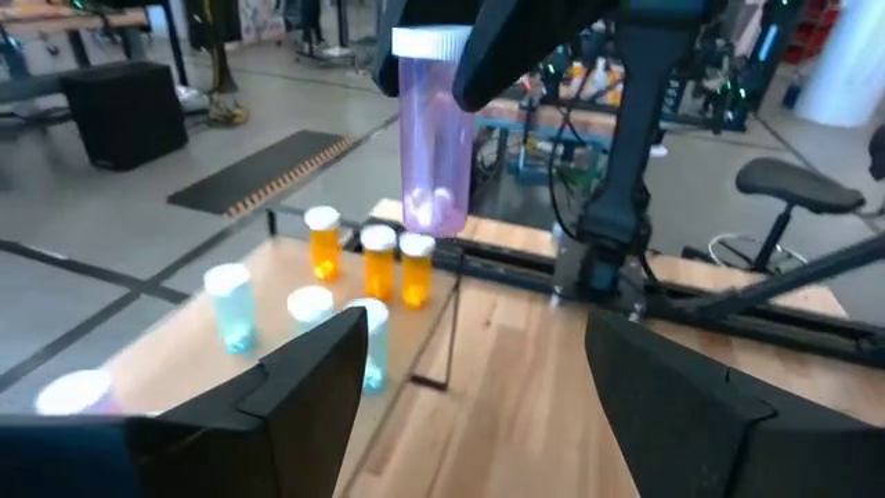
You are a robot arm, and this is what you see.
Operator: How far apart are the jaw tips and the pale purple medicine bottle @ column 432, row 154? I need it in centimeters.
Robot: roughly 5.5 cm
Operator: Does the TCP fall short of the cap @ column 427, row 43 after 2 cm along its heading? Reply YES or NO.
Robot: YES
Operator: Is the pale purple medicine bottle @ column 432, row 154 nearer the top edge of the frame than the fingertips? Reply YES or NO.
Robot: YES
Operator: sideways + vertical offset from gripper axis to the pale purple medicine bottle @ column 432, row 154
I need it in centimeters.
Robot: 1.4 cm to the left, then 3.7 cm up
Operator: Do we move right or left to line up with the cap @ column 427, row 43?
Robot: left
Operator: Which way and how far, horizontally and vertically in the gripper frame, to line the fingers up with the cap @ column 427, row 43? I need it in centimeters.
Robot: 1.5 cm to the left, then 6.7 cm up
